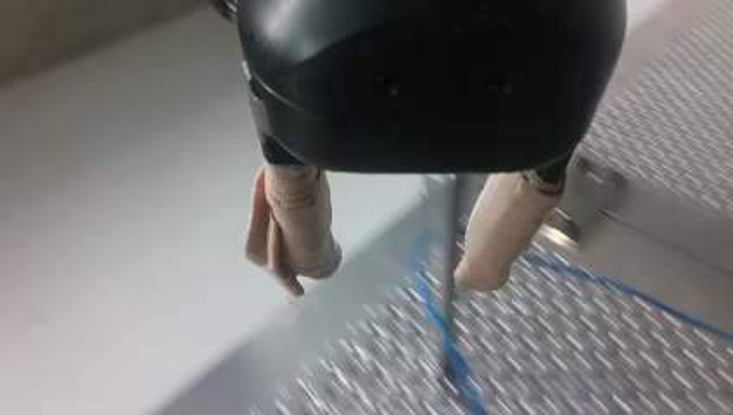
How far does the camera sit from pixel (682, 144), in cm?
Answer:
It's 49.5 centimeters away.
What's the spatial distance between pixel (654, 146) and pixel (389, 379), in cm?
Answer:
That's roughly 34.8 centimeters.
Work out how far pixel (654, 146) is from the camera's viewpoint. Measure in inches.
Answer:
The depth is 19.5 inches.
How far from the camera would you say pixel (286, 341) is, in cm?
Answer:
Maybe 35.3 centimeters.
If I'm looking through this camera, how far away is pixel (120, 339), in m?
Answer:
The depth is 0.360 meters.
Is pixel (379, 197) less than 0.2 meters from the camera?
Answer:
No
